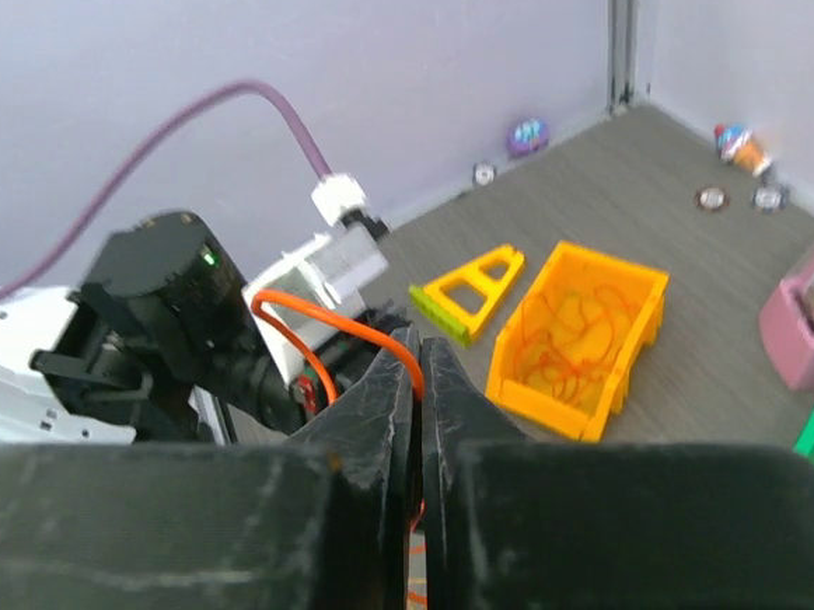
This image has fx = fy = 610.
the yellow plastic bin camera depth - 669 mm
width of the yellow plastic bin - 123 mm
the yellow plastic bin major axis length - 184 mm
